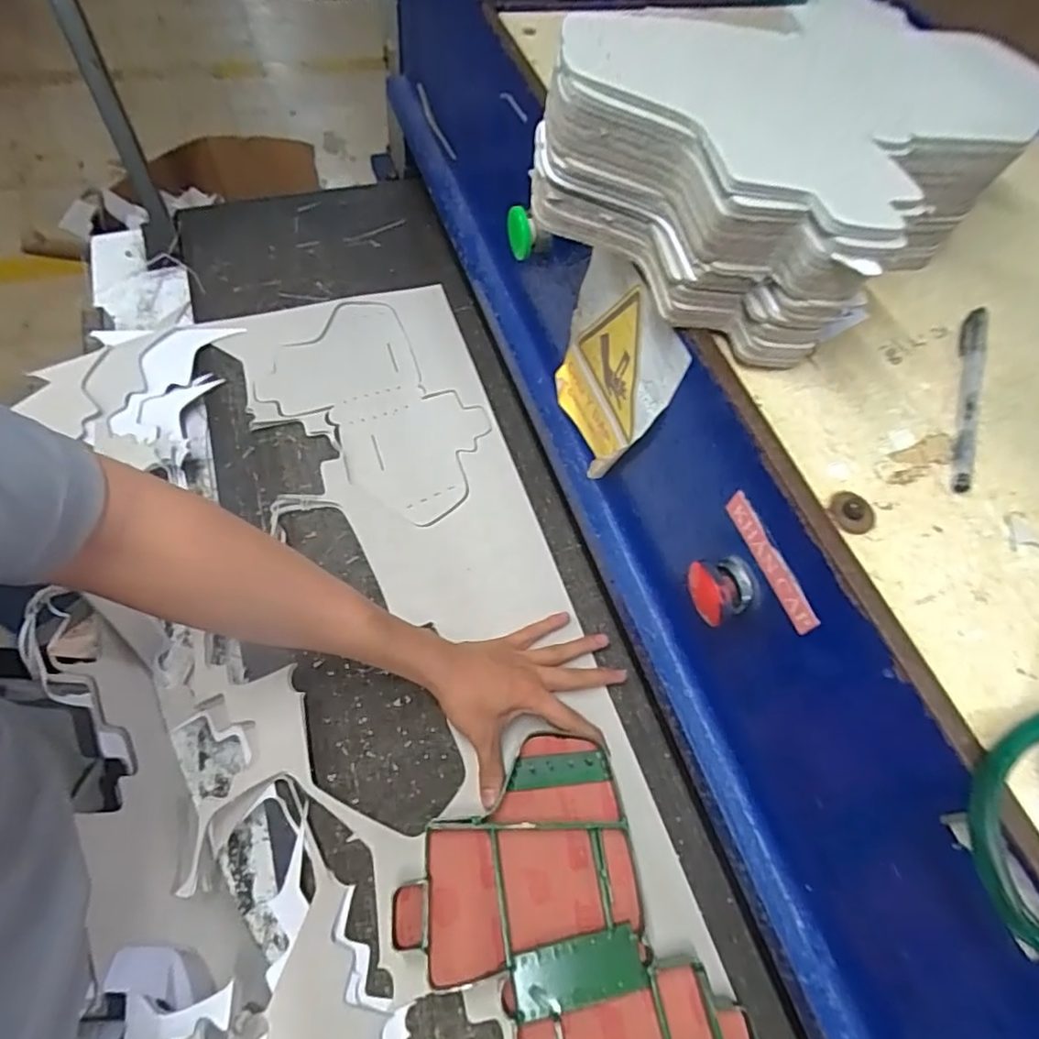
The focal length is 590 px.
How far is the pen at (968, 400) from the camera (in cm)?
34.2
